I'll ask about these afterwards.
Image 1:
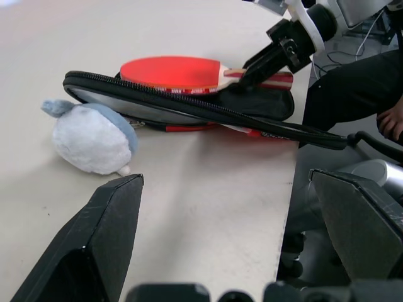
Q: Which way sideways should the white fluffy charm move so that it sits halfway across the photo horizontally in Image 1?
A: right
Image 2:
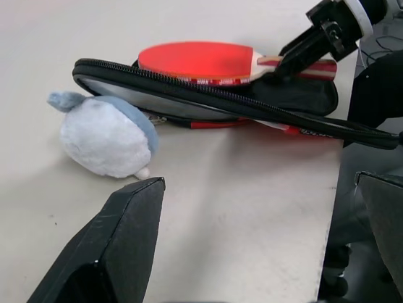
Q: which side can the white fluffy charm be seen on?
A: left
